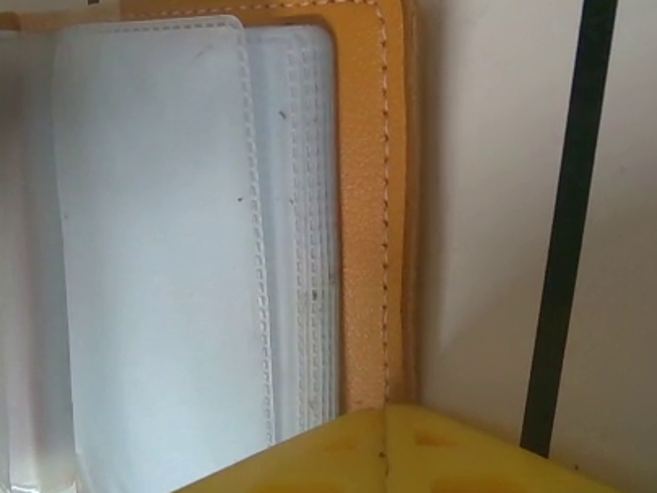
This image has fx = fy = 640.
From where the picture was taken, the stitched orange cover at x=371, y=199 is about three inches away.
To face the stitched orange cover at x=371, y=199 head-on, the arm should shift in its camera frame up.
